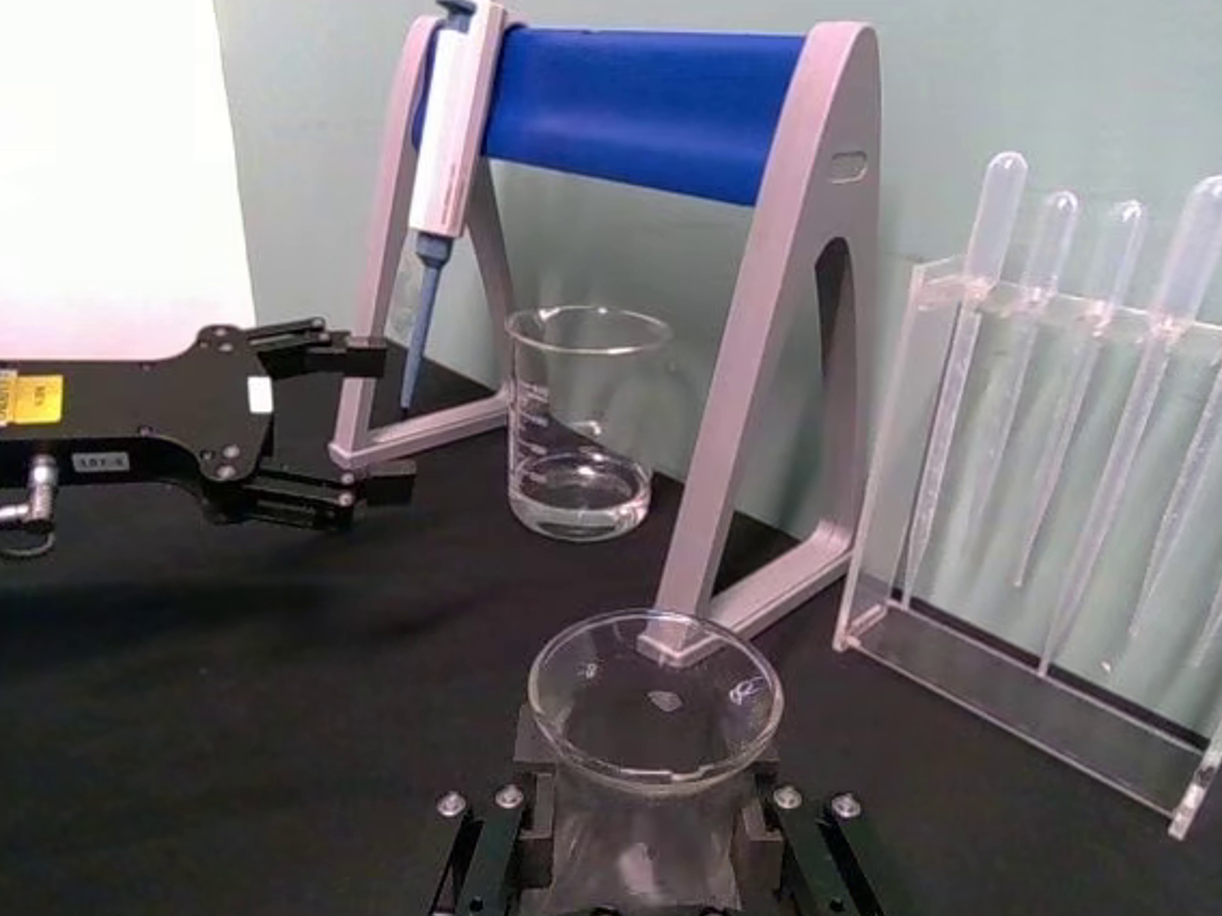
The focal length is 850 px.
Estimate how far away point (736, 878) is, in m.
0.142
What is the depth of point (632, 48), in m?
0.387
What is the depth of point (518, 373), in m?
0.463
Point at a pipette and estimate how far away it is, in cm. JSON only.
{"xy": [1003, 184], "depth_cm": 31.9}
